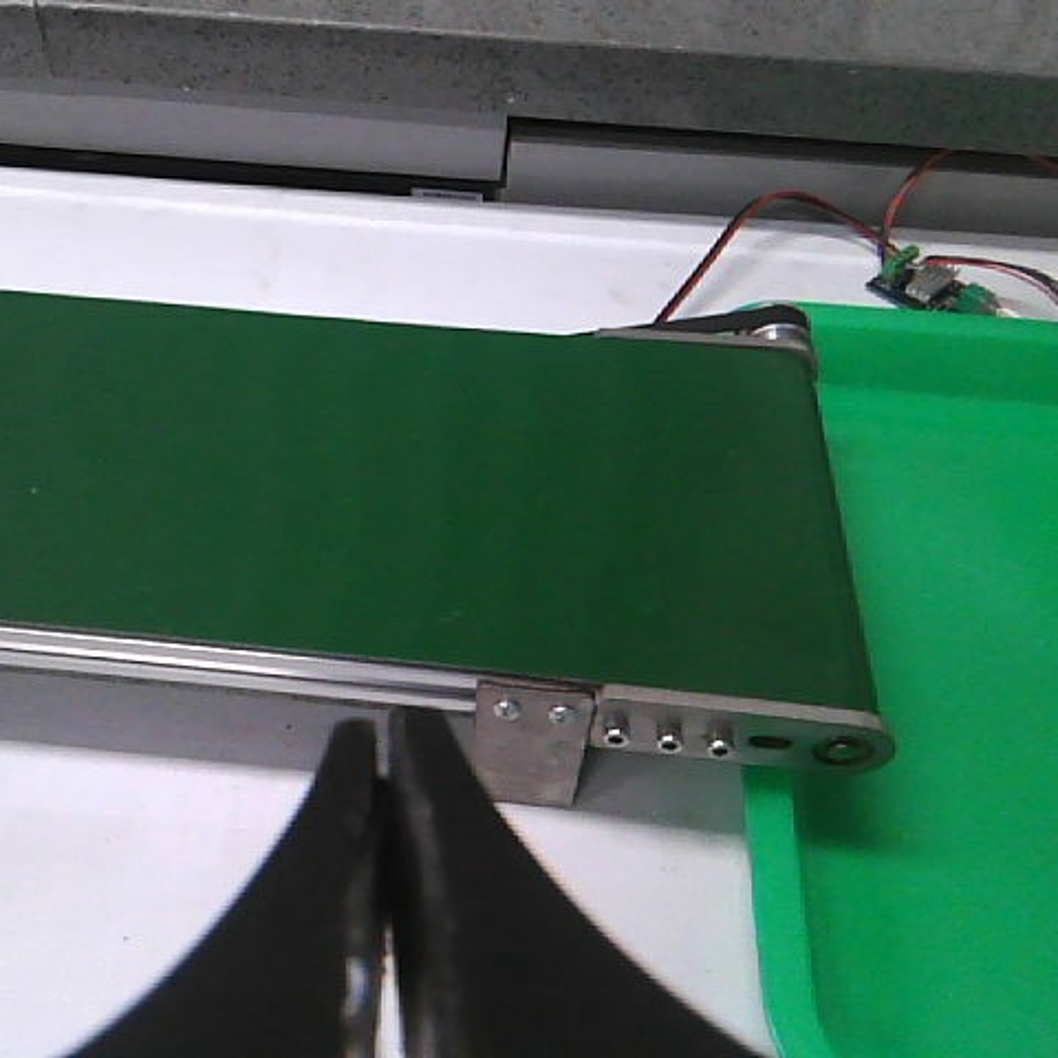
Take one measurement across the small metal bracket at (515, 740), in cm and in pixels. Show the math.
Real size: about 3.3 cm
Endpoints: (474, 736), (586, 749)
Size in the image = sqrt((586 - 474)^2 + (749 - 736)^2) = 113 px
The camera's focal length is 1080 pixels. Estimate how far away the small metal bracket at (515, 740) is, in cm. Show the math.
Depth = focal length * real size / size in the image = 1080 * 3.3 / 113 = 31.5 cm
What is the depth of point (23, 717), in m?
0.374
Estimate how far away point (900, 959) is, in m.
0.316
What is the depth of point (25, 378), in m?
0.381
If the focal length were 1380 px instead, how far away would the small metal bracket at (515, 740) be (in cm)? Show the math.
Depth = focal length * real size / size in the image = 1380 * 3.3 / 113 = 40.3 cm
